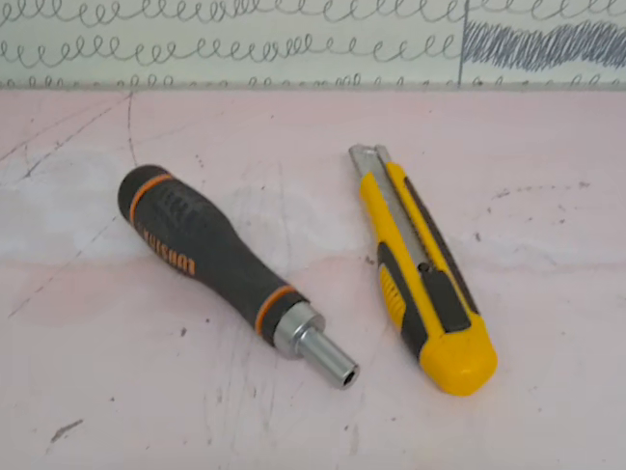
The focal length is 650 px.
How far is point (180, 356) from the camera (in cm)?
28.5
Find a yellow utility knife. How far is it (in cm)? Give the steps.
Location: (420, 275)
Endpoints: (380, 284), (449, 252)
Size in pixels = sqrt((449 - 380)^2 + (284 - 252)^2) = 76 px
True size ≈ 3.5 cm
Depth = focal length * true size / size in pixels = 650 * 3.5 / 76 = 29.9 cm
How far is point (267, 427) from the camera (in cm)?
25.9
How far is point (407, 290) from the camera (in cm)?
28.3
